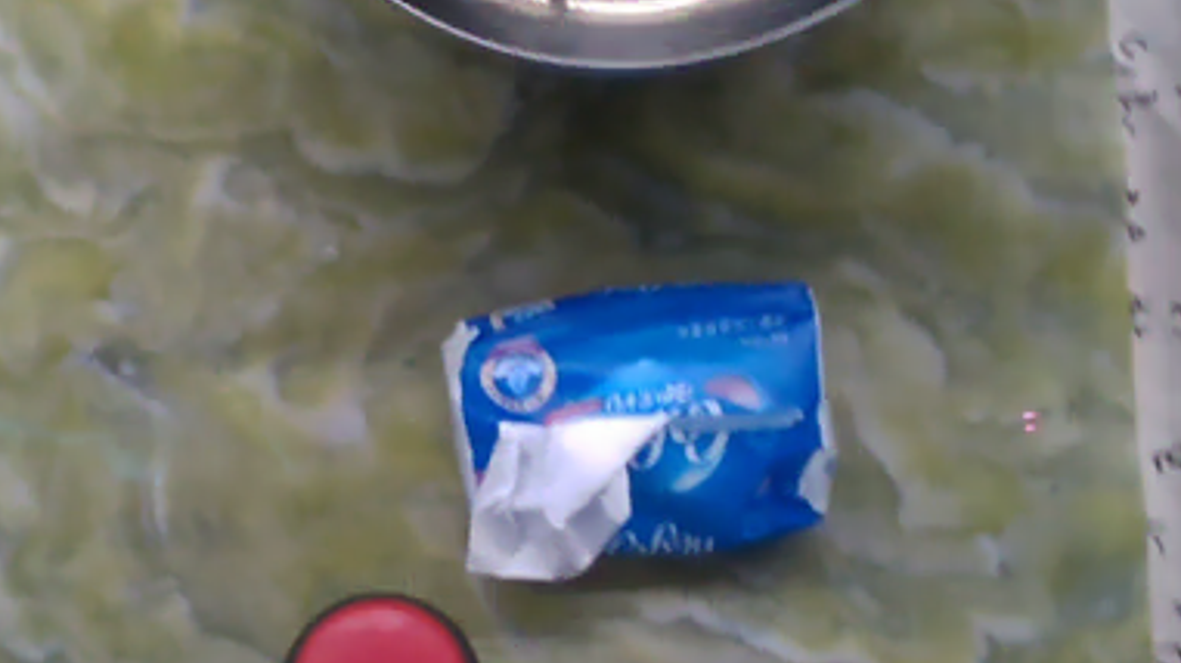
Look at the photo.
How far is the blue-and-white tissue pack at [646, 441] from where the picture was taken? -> 54.4 centimetres
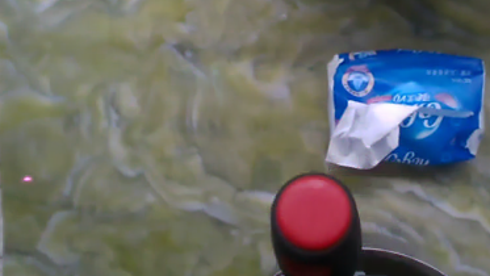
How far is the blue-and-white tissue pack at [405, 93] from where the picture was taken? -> 55.0 centimetres
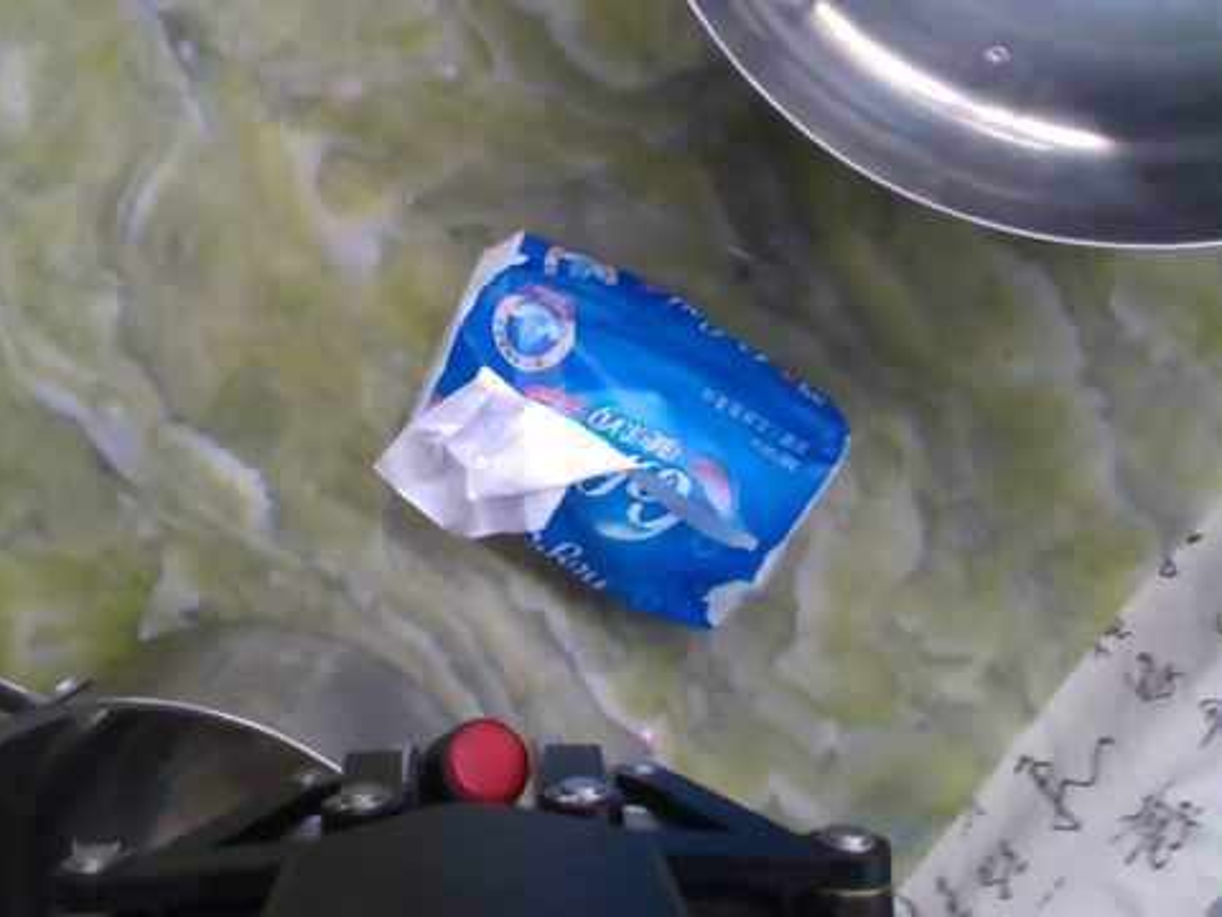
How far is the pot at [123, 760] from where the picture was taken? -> 49.0 centimetres
